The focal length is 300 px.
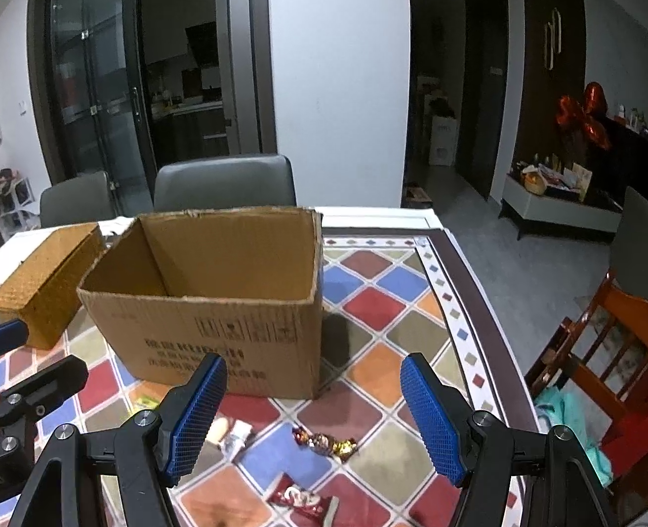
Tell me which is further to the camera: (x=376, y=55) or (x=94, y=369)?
(x=376, y=55)

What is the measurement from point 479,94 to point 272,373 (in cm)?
323.4

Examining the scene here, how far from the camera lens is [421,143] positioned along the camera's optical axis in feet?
10.609

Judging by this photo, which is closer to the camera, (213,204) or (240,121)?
(213,204)

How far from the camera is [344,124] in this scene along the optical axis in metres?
1.246

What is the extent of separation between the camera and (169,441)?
0.066 meters

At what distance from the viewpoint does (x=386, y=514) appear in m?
0.196

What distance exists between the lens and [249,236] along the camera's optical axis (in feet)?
1.124

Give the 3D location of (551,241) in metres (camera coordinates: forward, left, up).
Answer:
(1.955, -1.843, 0.198)

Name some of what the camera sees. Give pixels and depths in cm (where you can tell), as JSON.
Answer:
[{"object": "open cardboard box", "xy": [220, 308], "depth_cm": 21.2}, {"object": "gold-red candy", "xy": [325, 442], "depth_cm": 24.3}, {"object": "red bar", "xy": [304, 501], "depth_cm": 19.6}, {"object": "closed woven basket", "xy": [47, 274]}, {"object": "wooden chair", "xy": [615, 359]}]

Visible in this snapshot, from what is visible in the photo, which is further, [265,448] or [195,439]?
[265,448]

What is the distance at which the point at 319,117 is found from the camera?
48.34 inches

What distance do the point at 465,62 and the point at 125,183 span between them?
10.757ft

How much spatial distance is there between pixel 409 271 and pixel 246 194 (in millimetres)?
421

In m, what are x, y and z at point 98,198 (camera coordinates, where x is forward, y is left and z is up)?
(0.755, 0.712, 0.214)

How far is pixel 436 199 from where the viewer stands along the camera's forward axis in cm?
246.0

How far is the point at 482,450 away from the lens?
62 millimetres

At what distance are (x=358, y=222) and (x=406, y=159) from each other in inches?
34.85
